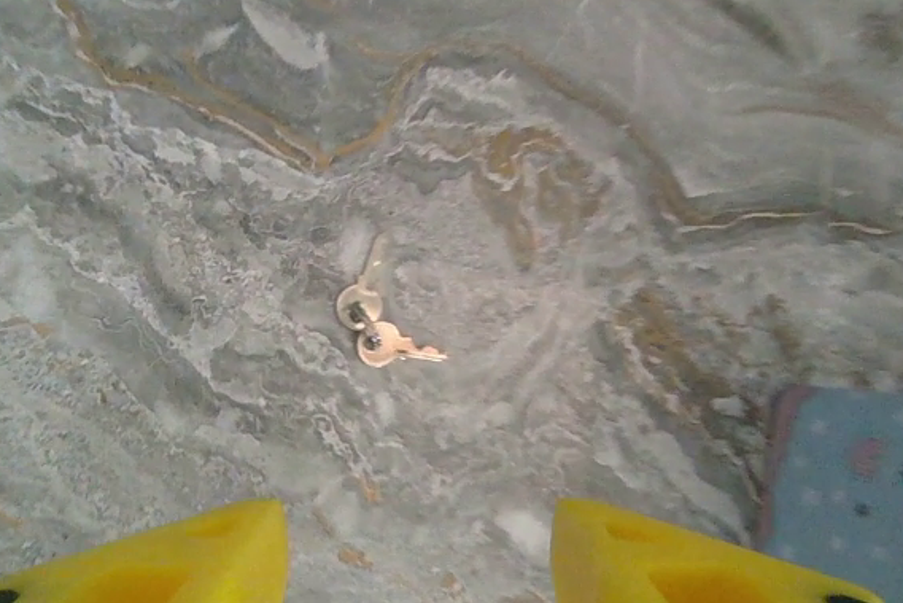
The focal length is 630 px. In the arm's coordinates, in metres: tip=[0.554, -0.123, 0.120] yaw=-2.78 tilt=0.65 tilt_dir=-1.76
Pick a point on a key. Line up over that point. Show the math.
Key: at (393, 346)
Where the gripper would land: (297, 447)
Offset right in the picture: about 0.029 m
Offset up in the picture: about 0.030 m
Picture right, in the arm's axes = (cos(yaw), sin(yaw)) = (cos(-2.78), sin(-2.78)) = (-0.935, -0.354)
Picture up, in the arm's axes = (-sin(yaw), cos(yaw)) = (0.354, -0.935)
Move = offset right * picture right + offset up * picture up = 0.029 * (-0.935, -0.354) + 0.030 * (0.354, -0.935) = (-0.016, -0.038) m
Goal = tip + move = (0.554, -0.123) + (-0.016, -0.038) = (0.538, -0.161) m
Distance to move = sqrt((-0.016)^2 + (-0.038)^2) = 0.041 m
Lined up before moving (within 0.02 m)? 0.041 >= 0.02, so no
